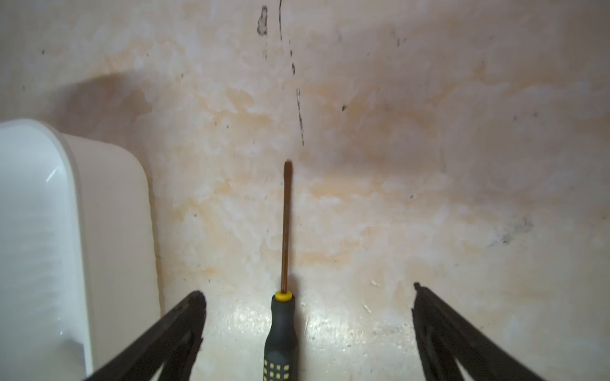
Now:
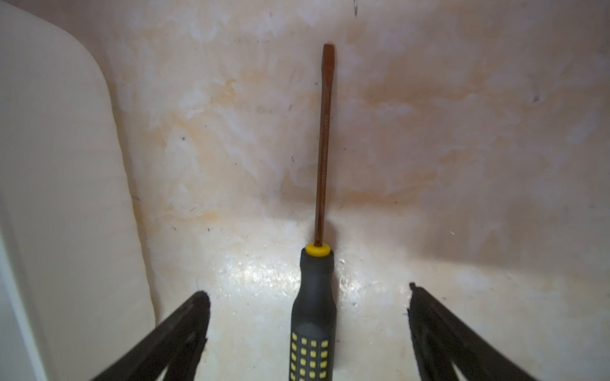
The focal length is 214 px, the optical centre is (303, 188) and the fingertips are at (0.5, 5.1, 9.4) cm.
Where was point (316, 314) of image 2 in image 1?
[281, 344]
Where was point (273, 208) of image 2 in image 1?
[254, 265]
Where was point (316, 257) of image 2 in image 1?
[281, 302]
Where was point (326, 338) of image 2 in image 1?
[287, 363]
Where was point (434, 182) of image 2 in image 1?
[358, 247]
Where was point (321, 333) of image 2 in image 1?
[284, 359]
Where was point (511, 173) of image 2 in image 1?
[405, 242]
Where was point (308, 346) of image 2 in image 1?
[274, 369]
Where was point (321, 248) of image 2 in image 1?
[286, 295]
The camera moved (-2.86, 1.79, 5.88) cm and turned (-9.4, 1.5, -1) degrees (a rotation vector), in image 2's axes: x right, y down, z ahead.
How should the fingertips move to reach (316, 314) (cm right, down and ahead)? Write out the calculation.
Match in image 1: (281, 344)
Lens distortion: small
With the camera's turn undone = (281, 344) rotated by (9.4, -1.5, 1) degrees = (276, 296)
Parallax in x = 276 - 316 = -40 px
Pixels from centre = 276 - 303 = -27 px
Depth = (focal length · move right - pixels from centre · move ahead) / parallax = (214 · (-2.86) - (-27) · 5.88) / (-40) = (-612.04 - (-158.76)) / (-40) = -453.28 / (-40) = 11.3 cm
Right of the camera ≈ 0.7 cm
Down from the camera ≈ 6.2 cm
Offset = (right, down, depth) - fingertips = (0.7, 6.2, 11.3) - (0.5, 5.1, 9.4) = (0.2, 1.1, 1.9) cm
Between the fingers? no
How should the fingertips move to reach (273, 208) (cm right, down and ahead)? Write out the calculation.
Match in image 1: (254, 265)
Lens distortion: small
With the camera's turn undone = (254, 265) rotated by (9.4, -1.5, 1) degrees = (249, 227)
Parallax in x = 249 - 273 = -24 px
Pixels from centre = 249 - 303 = -54 px
Depth = (focal length · move right - pixels from centre · move ahead) / parallax = (214 · (-2.86) - (-54) · 5.88) / (-24) = (-612.04 - (-317.52)) / (-24) = -294.52 / (-24) = 12.3 cm
Right of the camera = (x - centre x) · depth / focal length = (273 - 303) · 12.3 / 214 = -1.7 cm
Down from the camera = (y - centre y) · depth / focal length = (208 - 188) · 12.3 / 214 = 1.1 cm
Offset = (right, down, depth) - fingertips = (-1.7, 1.1, 12.3) - (0.5, 5.1, 9.4) = (-2.2, -4.0, 2.9) cm
Between the fingers? no
